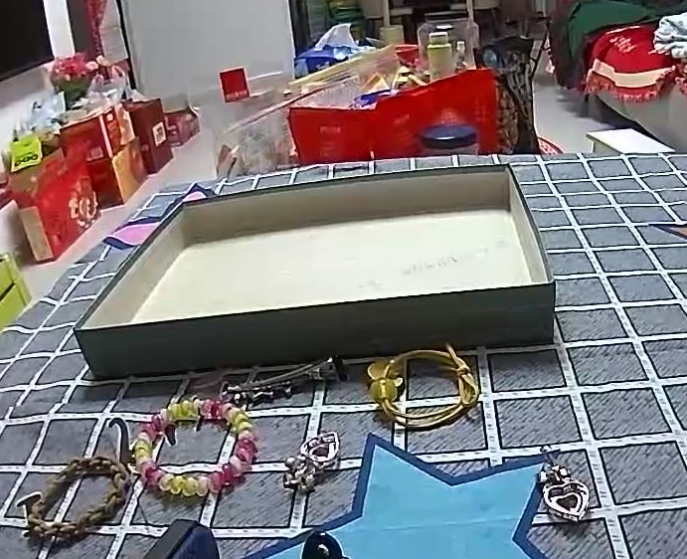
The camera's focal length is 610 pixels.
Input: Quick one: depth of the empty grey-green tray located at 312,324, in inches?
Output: Close to 13.1in.
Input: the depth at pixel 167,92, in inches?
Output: It's about 191.7in away.
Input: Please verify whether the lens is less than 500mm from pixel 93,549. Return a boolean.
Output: True
